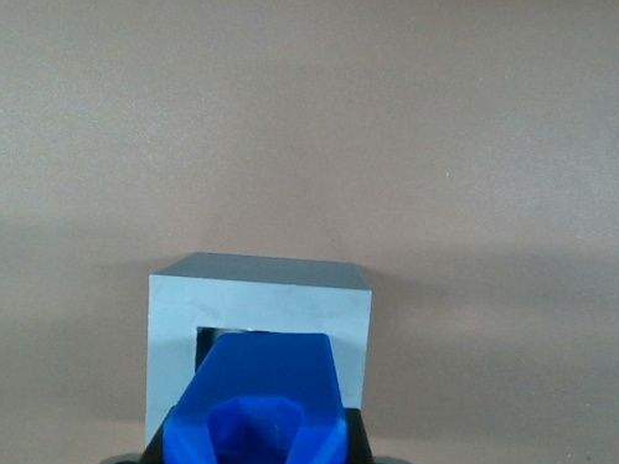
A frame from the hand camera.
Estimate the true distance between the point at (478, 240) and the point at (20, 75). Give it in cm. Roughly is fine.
Around 26cm.

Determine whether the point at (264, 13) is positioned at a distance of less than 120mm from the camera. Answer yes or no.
no

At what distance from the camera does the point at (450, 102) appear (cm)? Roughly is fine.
Depth: 26cm.

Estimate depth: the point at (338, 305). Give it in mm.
Roughly 190mm from the viewpoint.

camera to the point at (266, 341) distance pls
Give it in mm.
178mm or so.

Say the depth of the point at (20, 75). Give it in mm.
Its depth is about 256mm.

